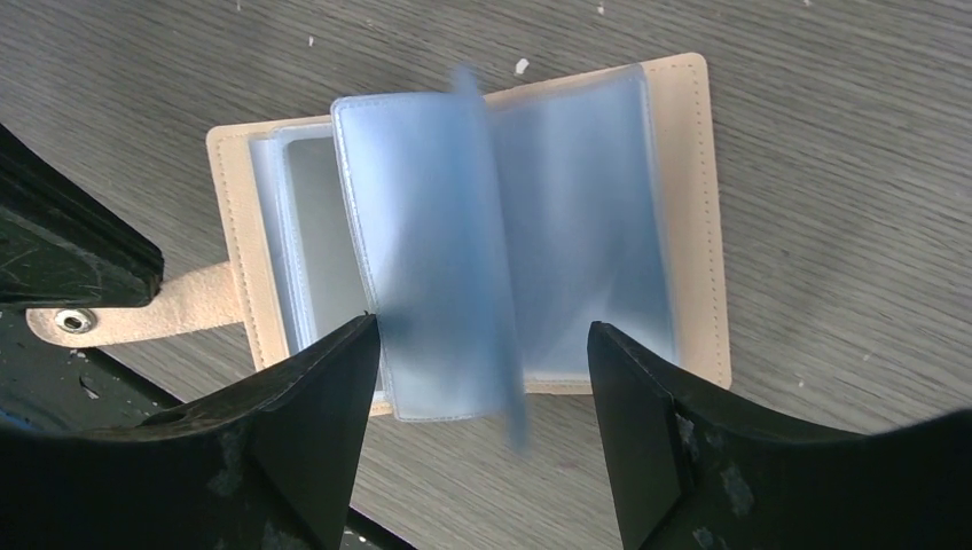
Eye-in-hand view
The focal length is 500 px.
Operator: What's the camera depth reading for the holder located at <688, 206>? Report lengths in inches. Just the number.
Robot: 6.0
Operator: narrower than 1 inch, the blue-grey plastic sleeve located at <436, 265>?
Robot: No.
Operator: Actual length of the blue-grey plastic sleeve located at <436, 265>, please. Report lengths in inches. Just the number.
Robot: 4.0
